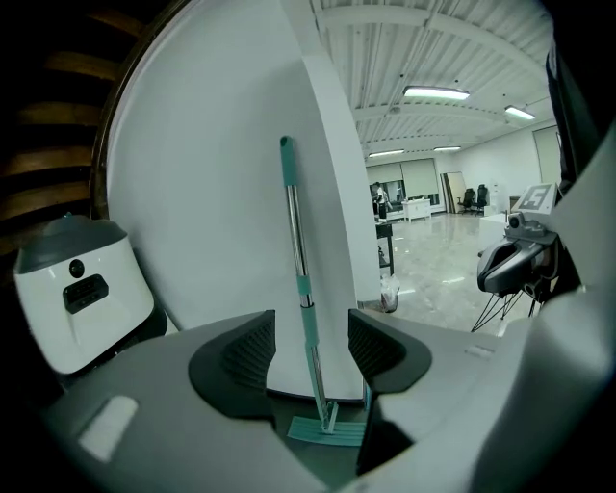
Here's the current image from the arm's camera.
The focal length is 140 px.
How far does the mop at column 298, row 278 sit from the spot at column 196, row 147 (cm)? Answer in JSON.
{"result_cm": 40.4}
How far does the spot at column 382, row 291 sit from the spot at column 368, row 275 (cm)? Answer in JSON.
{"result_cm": 28.5}
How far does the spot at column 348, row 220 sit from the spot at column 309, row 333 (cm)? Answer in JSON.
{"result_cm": 92.4}
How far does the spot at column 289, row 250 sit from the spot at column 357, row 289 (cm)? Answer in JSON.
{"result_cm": 109.1}
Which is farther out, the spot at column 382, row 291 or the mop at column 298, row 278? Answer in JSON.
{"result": "spot at column 382, row 291"}
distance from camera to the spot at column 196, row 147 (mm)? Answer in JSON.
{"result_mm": 271}
